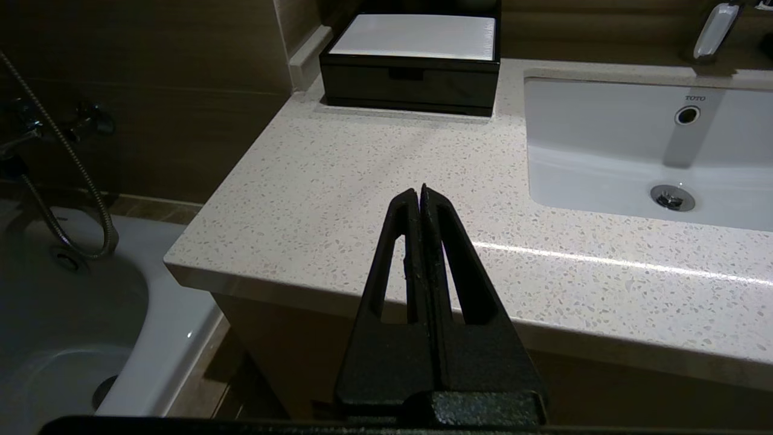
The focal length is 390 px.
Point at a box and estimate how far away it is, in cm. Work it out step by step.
Position in the image: (414, 66)
Endpoints: (319, 56), (500, 58)
Span in pixels = √((500 - 319)² + (58 - 56)²) = 181 px
Actual span ≈ 22.0 cm
Depth = focal length × actual span / span in pixels = 390 × 22.0 / 181 = 47.4 cm
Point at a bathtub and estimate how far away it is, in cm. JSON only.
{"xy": [72, 338], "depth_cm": 90.6}
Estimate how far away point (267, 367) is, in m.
0.538
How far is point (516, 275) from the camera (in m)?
0.317
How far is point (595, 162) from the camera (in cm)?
62.2
